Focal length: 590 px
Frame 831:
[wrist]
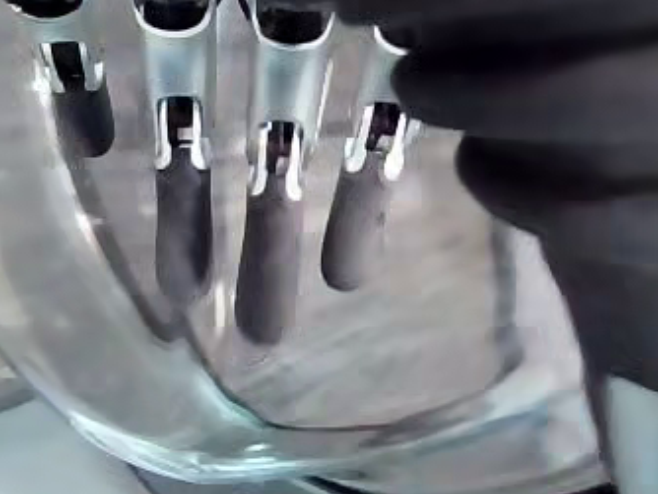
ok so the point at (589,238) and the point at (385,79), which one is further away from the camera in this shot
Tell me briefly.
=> Farther: the point at (385,79)
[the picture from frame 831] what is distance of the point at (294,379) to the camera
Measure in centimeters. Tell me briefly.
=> Its depth is about 21.1 cm.
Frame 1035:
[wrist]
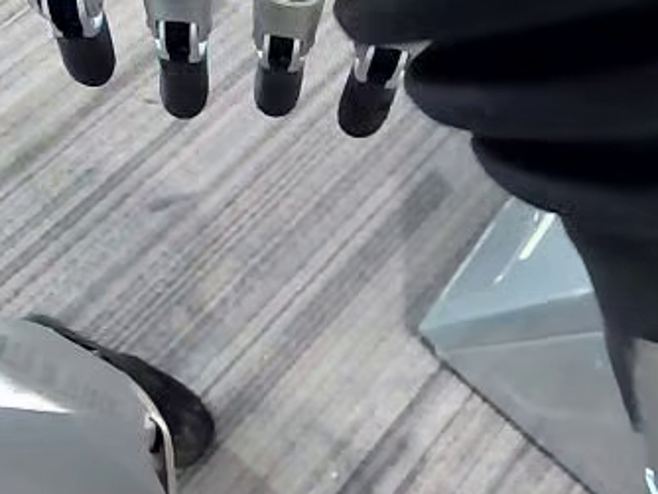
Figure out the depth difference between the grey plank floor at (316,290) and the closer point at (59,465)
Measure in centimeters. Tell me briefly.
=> 41.2 cm farther.
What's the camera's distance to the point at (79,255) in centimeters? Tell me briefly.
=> The camera is 50.6 cm from the point at (79,255).
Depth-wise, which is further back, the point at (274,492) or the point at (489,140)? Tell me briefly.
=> The point at (274,492) is more distant.
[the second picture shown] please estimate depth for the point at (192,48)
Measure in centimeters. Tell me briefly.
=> That's 17.6 cm.
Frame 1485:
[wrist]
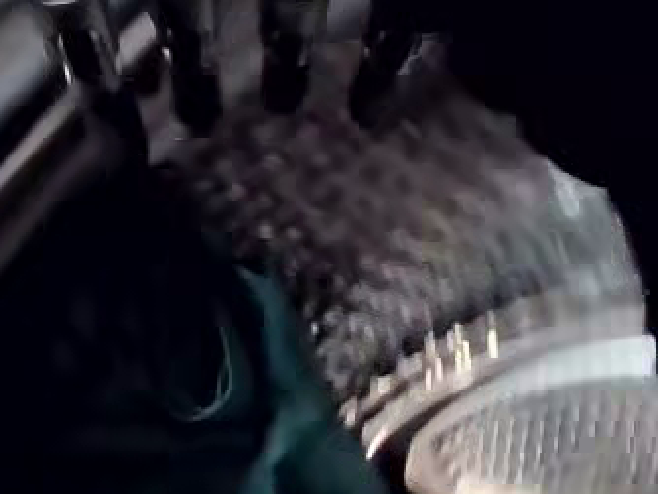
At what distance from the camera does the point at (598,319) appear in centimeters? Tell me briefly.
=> Looks like 12.8 cm.
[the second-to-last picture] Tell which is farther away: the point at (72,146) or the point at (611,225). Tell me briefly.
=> The point at (72,146) lies farther out.
